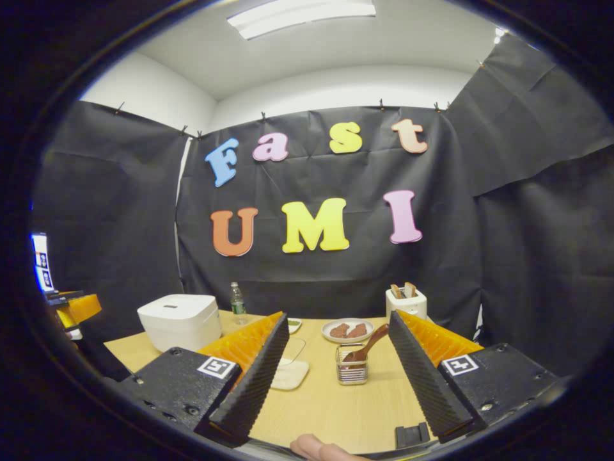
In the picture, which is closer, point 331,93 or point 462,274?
point 462,274

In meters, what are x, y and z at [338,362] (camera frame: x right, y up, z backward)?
(0.063, -0.355, -0.388)

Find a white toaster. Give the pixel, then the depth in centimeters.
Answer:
(406,300), 57.2 centimeters

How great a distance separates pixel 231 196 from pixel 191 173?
38.0 centimetres

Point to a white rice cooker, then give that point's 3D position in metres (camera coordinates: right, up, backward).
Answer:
(179, 319), at (-0.398, -0.295, -0.473)

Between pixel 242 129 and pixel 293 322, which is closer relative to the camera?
pixel 293 322

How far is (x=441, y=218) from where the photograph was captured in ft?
2.903

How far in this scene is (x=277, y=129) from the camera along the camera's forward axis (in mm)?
1191

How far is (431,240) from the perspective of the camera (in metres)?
0.891

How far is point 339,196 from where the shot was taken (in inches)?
41.90

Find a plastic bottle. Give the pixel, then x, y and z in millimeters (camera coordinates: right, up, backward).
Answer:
(236, 299), at (-321, -337, -819)

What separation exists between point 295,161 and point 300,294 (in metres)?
0.851

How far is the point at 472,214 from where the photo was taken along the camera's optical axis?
81.3 cm

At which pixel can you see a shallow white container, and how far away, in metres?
(291, 373), 0.444 metres

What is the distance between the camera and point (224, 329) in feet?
2.501

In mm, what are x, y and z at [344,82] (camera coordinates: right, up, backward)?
(245, 1386, -1236)

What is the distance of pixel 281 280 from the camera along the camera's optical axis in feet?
3.476

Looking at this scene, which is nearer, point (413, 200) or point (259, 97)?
point (413, 200)

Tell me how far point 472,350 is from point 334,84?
1844 millimetres

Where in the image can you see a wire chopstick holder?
(352, 371)

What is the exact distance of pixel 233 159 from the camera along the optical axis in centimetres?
117.7

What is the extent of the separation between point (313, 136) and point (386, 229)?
76.8cm

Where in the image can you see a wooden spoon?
[367, 342]
